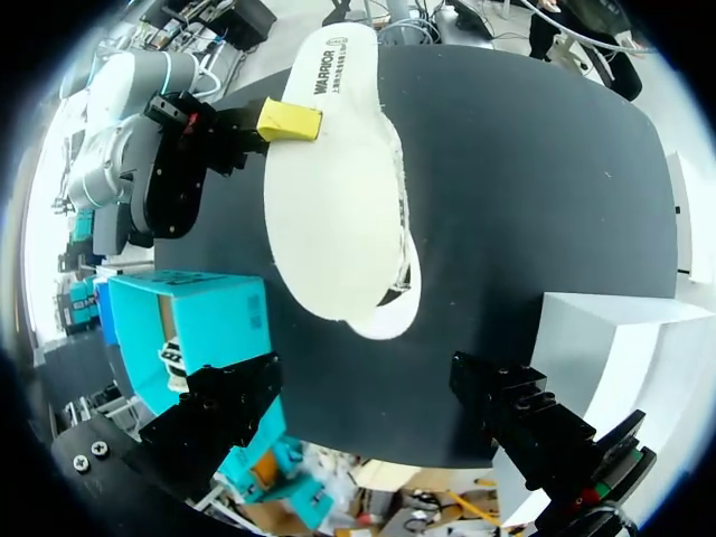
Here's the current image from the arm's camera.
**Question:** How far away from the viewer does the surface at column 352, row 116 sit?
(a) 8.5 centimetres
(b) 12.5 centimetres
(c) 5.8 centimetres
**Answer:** b

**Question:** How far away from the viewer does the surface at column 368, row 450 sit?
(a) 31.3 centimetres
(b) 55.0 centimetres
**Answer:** a

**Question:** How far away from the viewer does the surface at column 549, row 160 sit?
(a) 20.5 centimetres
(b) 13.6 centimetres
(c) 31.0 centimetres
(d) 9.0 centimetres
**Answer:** a

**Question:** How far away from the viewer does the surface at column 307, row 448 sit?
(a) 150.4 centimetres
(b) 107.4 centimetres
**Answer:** b

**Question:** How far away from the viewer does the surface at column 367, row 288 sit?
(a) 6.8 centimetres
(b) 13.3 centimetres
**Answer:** b

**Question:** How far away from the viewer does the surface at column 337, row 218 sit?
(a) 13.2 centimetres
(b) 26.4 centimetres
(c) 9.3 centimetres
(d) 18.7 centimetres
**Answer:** a

